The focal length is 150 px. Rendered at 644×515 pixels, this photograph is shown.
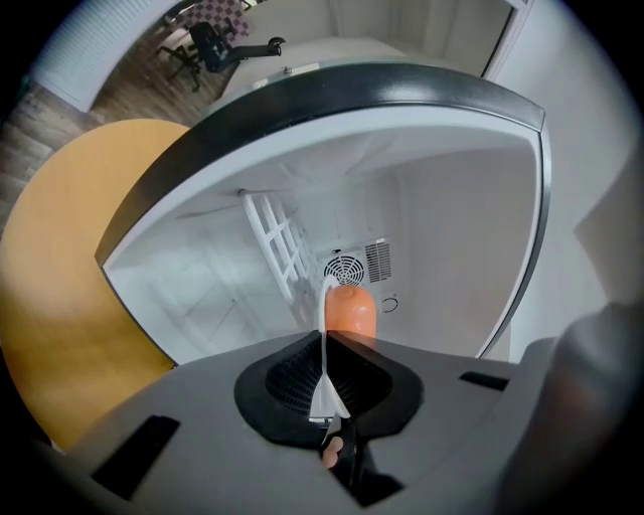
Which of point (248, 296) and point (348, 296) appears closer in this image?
point (348, 296)

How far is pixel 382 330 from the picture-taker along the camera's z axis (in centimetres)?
33.2

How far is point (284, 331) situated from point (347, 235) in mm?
307

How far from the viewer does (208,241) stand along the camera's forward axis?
260 mm

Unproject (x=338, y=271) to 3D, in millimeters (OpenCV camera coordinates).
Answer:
(30, 29, 294)

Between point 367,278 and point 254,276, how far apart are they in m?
0.243

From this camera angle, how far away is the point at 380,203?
0.819 feet

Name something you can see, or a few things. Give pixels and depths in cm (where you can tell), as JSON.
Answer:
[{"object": "white wire shelf", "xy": [279, 242]}, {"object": "sausage", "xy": [349, 313], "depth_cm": 11.3}, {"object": "round fan grille", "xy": [344, 271], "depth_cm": 29.5}]

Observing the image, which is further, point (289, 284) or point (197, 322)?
point (197, 322)

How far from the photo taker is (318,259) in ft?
0.947

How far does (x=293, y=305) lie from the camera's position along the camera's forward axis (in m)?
0.132

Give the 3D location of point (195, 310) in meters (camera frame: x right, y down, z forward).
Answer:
(-0.216, 0.092, 0.205)

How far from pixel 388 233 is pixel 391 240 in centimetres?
1.6

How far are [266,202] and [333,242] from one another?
7.06 inches

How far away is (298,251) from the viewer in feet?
0.563

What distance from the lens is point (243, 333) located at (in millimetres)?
304

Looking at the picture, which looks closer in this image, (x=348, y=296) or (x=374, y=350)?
(x=374, y=350)

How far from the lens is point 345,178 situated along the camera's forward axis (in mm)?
235
